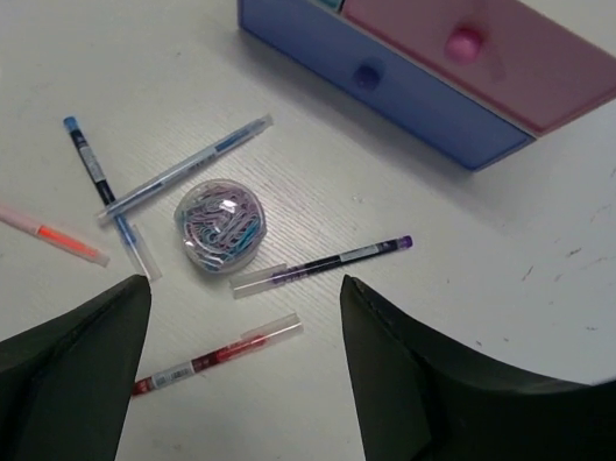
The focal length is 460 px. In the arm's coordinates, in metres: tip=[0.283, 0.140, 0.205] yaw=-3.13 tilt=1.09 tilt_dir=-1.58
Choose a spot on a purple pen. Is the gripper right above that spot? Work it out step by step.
Purple pen: at (321, 264)
Going straight down, the gripper lands at: (240, 311)
Error right in the image ≈ 0.060 m
Error up in the image ≈ 0.035 m
Image right, in the arm's axes = (cos(yaw), sin(yaw)) = (cos(-3.13), sin(-3.13)) = (-1.000, -0.012)
Image up, in the arm's axes = (-sin(yaw), cos(yaw)) = (0.012, -1.000)
Move = error right × image right + error up × image up = 0.060 × (-1.000, -0.012) + 0.035 × (0.012, -1.000) = (-0.060, -0.036) m
Goal = tip + move = (0.283, 0.140) + (-0.060, -0.036) = (0.223, 0.104) m
Length of the move = √((-0.060)² + (-0.036)²) = 0.070 m
Lined up (within 0.02 m)? 0.070 ≥ 0.02, so no
